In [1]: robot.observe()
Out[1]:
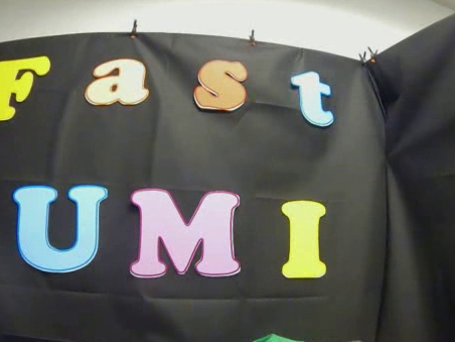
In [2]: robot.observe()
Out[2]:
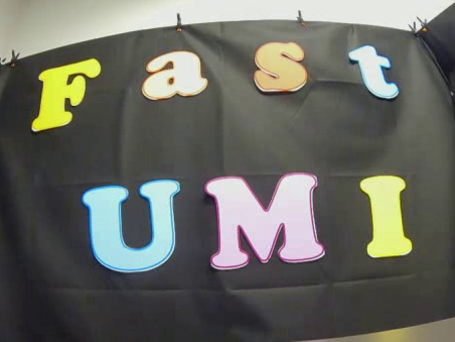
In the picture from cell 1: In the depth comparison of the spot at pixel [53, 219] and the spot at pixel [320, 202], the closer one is the spot at pixel [53, 219].
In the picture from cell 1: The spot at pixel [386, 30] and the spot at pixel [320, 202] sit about 1268 mm from each other.
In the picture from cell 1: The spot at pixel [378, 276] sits 1015 mm from the camera.
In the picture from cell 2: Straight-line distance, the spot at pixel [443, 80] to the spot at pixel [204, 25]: 978 mm.
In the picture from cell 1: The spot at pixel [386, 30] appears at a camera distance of 1550 mm.
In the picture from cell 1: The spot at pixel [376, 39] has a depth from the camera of 1495 mm.
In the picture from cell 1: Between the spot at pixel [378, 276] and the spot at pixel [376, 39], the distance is 1350 mm.
